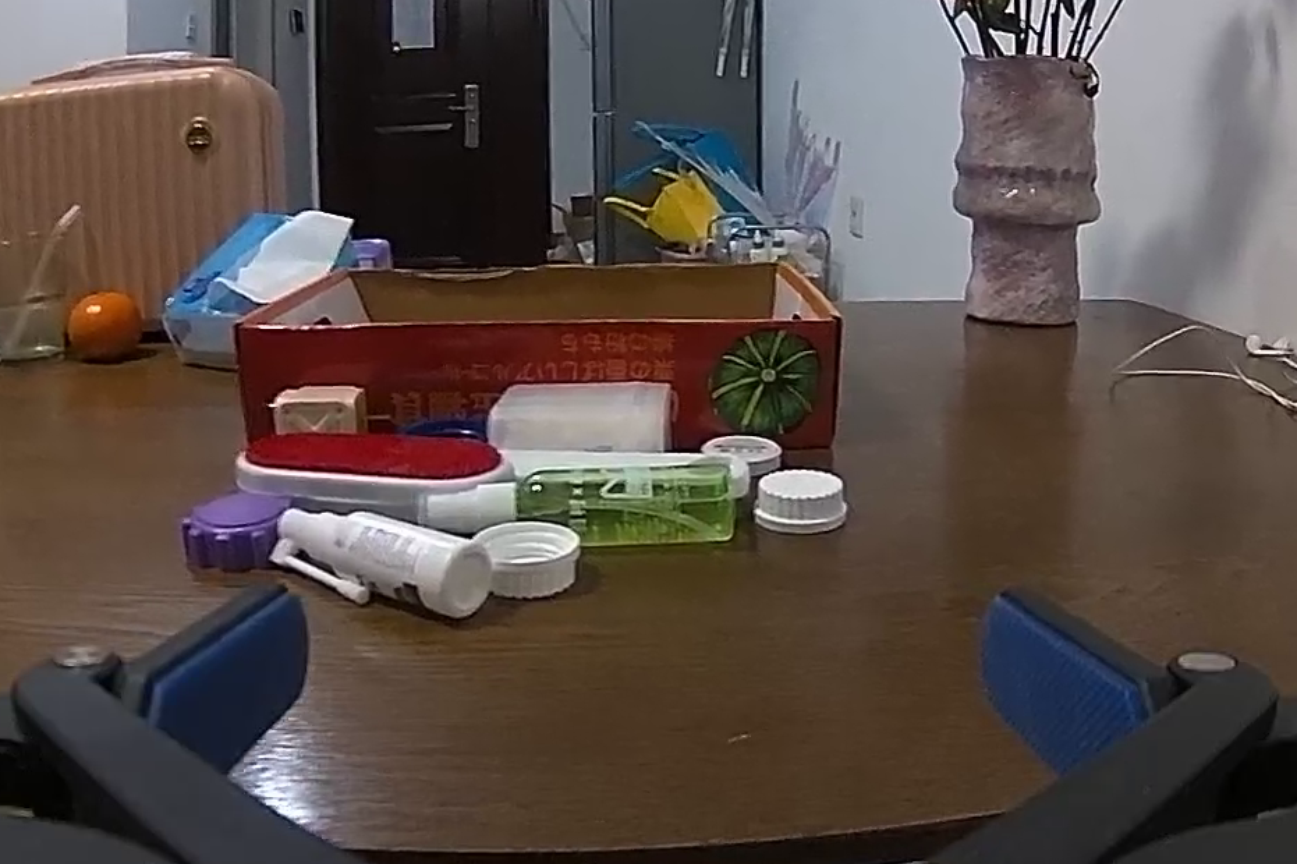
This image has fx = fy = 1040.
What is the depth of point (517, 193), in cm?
484.2
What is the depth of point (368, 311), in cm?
74.3
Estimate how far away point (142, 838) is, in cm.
6.2
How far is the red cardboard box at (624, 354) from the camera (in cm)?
54.8
